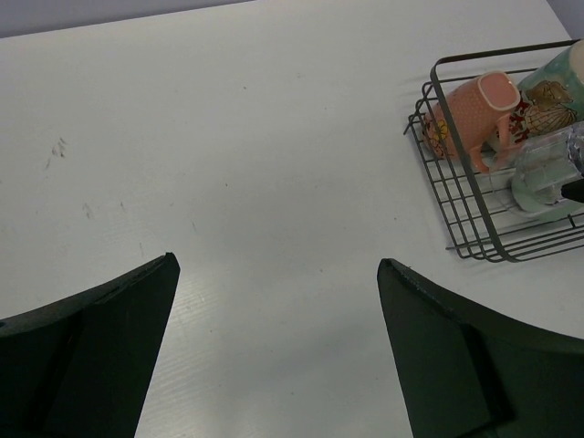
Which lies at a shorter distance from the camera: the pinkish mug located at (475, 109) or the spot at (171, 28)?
pinkish mug located at (475, 109)
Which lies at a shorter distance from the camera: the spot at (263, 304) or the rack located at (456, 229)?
spot at (263, 304)
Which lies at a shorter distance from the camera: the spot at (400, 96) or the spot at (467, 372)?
spot at (467, 372)
